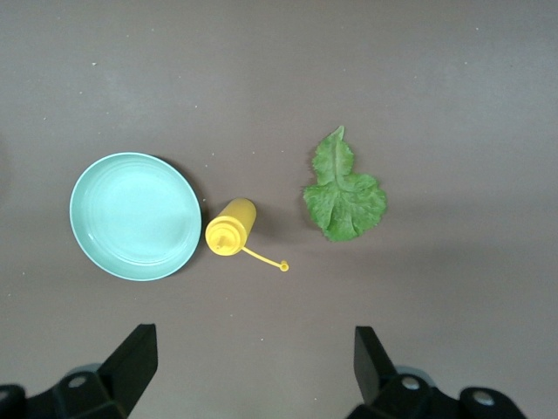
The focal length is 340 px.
Relative to the green lettuce leaf, does the gripper go away from or toward it when sliding slightly left in the camera's view?
Away from
In a mirror-image copy of this photo, is the yellow squeeze bottle seen at (227, 231) to the left or right of the green lettuce leaf?
Right
